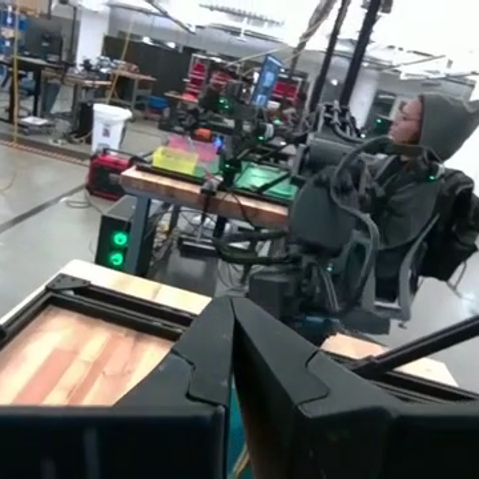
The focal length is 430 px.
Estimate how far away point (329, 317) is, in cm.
44.8
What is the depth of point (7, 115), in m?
5.928
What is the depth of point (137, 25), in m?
5.220
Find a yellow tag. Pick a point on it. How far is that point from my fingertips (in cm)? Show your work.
Where the fingertips would meet: at (233, 318), depth ≈ 11.0 cm
Yellow tag: at (177, 160), depth ≈ 197.7 cm
Ahead = object depth − fingertip depth = 197.7 − 11.0 = 186.7 cm
Right of the fingertips ≈ -8.0 cm
Down from the fingertips ≈ -39.7 cm
Straight-line distance = √(ahead² + right² + down²) = √(186.7² + (-8.0)² + (-39.7)²) = 191.0 cm
